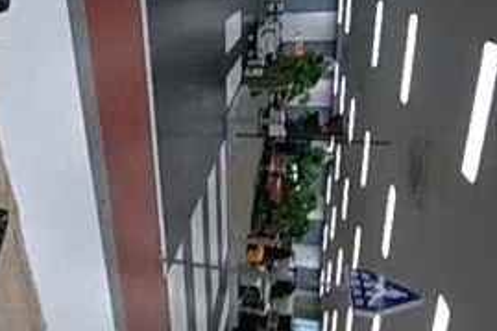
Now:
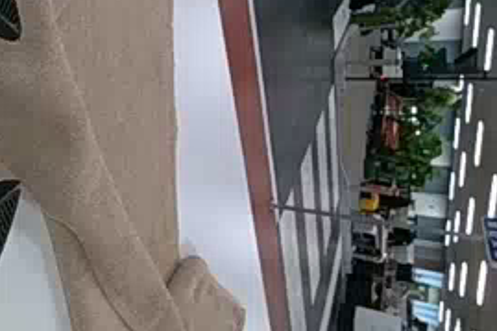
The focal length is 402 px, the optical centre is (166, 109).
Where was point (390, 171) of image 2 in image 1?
[274, 223]
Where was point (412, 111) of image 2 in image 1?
[294, 168]
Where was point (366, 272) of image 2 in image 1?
[251, 324]
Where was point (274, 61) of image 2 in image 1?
[168, 114]
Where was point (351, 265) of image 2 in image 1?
[238, 318]
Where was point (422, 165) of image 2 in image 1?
[300, 218]
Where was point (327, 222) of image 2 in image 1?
[216, 276]
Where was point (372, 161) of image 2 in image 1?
[258, 214]
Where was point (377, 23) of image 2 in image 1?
[264, 85]
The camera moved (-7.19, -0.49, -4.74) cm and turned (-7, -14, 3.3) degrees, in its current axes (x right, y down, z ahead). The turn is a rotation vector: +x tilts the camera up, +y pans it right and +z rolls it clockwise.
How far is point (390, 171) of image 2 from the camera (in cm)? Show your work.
Same point in image 1: (274, 223)
Lens distortion: small
Without the rotation = (274, 223) rotated by (7, 14, -3.3) degrees = (390, 170)
Shift in y = 170 - 171 = -1 px, too small to triangulate
Estimated depth ≈ 990.9 cm
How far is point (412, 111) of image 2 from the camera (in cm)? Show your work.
Same point in image 1: (294, 168)
Lens distortion: small
Without the rotation = (294, 168) rotated by (7, 14, -3.3) degrees = (414, 111)
Shift in x = 414 - 412 = 2 px, too small to triangulate
Estimated depth ≈ 1180.9 cm
